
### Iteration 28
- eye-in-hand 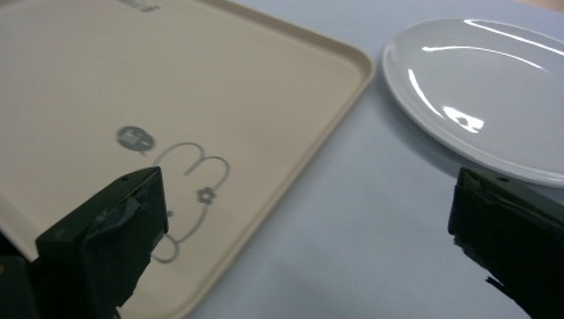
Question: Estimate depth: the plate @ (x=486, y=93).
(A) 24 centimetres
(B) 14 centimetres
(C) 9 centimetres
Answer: A

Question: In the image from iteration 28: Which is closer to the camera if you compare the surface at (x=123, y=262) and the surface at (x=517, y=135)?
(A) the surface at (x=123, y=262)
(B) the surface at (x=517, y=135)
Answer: A


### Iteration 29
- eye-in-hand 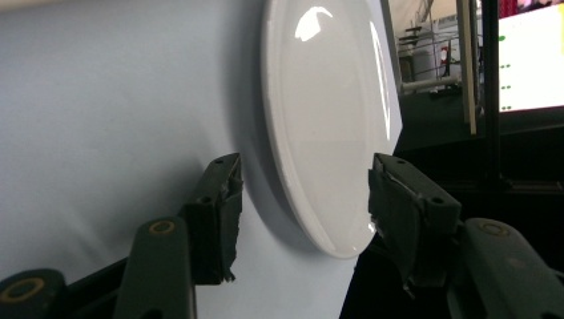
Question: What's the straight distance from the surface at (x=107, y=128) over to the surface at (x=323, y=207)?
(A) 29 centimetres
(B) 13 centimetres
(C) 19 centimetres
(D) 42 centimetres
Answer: B

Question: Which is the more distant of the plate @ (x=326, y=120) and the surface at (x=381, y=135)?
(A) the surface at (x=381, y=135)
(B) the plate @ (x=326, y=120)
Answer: A

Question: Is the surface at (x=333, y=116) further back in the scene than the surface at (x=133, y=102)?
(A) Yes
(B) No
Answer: A

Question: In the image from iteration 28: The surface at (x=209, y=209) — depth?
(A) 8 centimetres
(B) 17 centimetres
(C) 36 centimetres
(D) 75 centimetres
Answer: B


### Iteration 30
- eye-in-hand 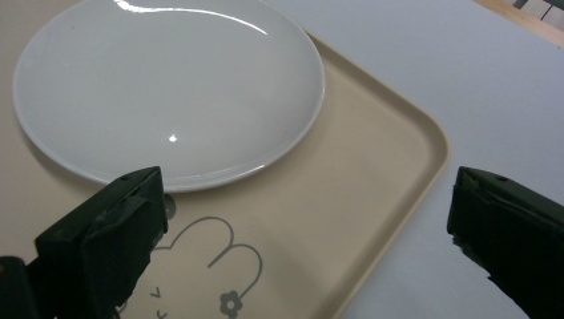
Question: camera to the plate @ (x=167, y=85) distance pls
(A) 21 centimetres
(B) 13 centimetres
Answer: A

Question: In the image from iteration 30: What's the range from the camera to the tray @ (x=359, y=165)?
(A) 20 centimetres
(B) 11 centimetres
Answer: A

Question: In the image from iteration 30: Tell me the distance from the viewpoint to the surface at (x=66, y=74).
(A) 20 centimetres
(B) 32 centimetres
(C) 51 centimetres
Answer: A

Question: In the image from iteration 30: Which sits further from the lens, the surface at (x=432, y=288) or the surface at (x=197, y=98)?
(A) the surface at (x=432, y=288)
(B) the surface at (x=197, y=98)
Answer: B

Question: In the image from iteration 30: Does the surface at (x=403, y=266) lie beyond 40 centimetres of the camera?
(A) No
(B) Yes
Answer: A

